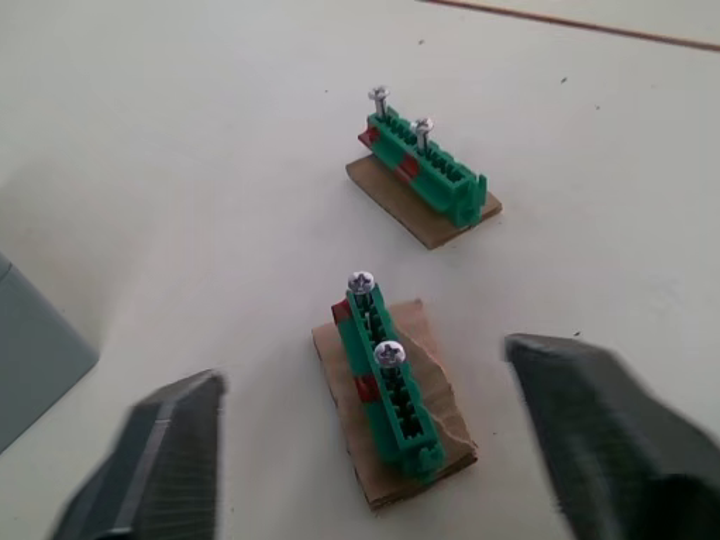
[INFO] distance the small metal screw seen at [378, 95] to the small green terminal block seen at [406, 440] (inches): 4.4
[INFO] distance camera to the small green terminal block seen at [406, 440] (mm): 116
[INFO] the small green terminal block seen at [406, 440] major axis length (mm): 49
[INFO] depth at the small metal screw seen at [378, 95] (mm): 171
